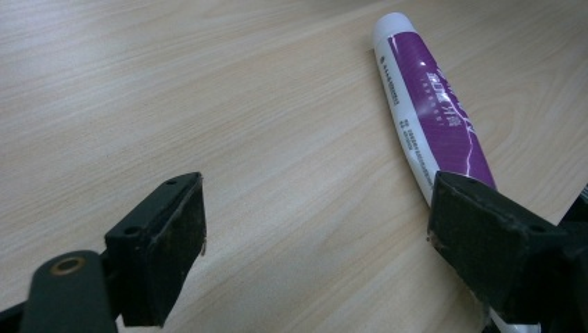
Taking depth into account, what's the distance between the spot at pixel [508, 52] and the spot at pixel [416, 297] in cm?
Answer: 23.3
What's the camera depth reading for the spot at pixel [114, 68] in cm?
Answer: 17.1
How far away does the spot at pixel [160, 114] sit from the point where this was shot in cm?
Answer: 15.9
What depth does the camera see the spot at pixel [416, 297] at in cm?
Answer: 12.8
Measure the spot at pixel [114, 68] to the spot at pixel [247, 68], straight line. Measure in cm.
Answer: 7.6
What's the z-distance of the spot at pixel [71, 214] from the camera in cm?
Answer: 12.3
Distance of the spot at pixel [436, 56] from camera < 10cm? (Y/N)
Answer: N.
